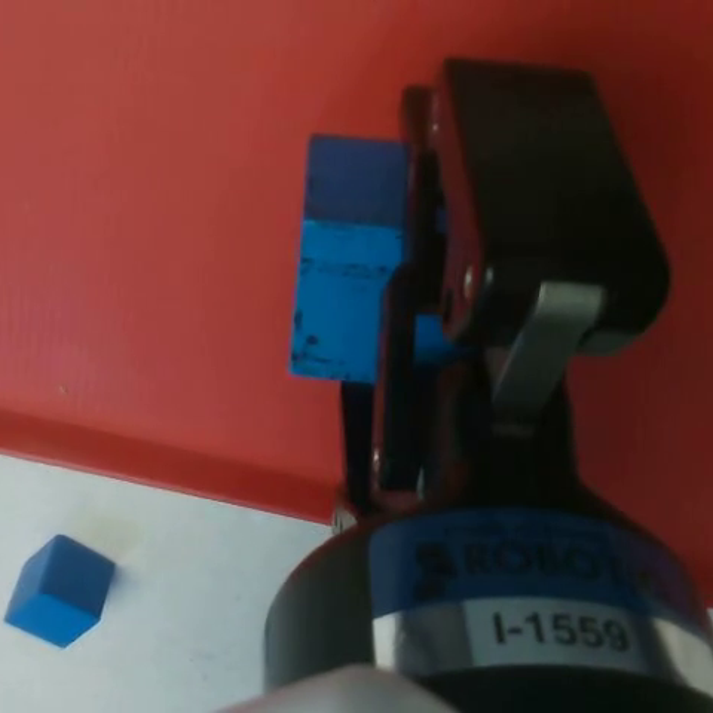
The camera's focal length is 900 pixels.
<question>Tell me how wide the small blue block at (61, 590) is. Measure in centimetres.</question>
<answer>3.7 centimetres</answer>
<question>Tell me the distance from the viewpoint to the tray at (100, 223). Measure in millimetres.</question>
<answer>278 millimetres</answer>
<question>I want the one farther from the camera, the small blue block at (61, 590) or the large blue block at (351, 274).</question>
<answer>The small blue block</answer>
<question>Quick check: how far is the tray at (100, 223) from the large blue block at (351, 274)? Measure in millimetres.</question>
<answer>107 millimetres</answer>
